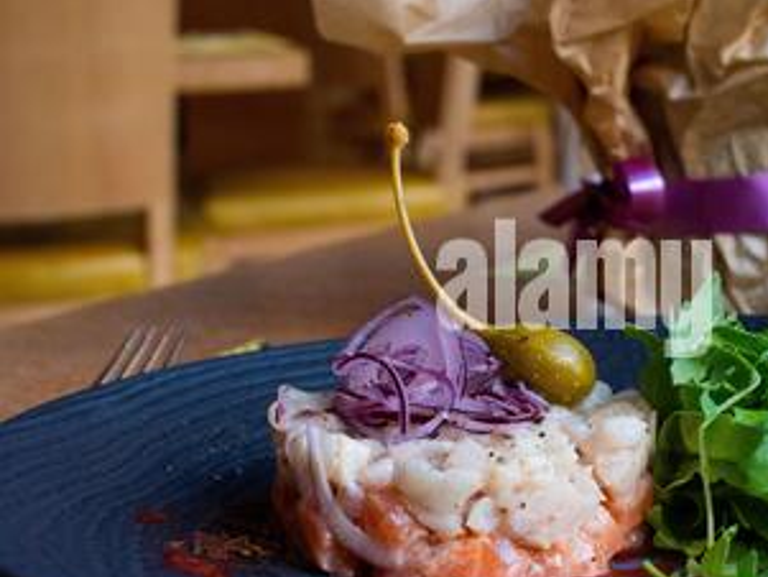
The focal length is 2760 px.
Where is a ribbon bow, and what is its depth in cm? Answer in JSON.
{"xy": [713, 200], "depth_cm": 105.5}
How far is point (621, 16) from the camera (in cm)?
101.6
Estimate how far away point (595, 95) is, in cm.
103.8
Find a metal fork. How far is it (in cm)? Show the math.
Location: (144, 353)
Opposite edges: (93, 384), (182, 333)
Span in pixels = √((182 - 93)² + (384 - 333)²) = 103 px
Real span ≈ 3.8 cm
Distance from the camera = focal length × real span / span in pixels = 2760 × 3.8 / 103 = 101.8 cm
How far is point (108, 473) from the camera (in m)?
0.84
